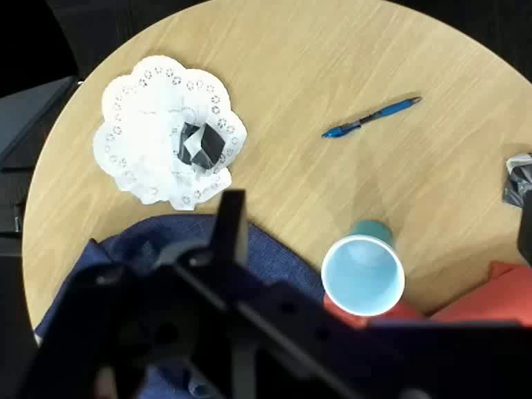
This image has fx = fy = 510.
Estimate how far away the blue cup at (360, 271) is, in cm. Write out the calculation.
Actual size ≈ 10.6 cm
Opposite edges: (323, 284), (398, 258)
Size in the image = √((398 - 323)² + (284 - 258)²) = 79 px
Distance from the camera = focal length · actual size / size in the image = 510 · 10.6 / 79 = 68.4 cm
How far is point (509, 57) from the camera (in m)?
1.449
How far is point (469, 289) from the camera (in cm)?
70.6
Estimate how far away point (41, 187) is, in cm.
79.8
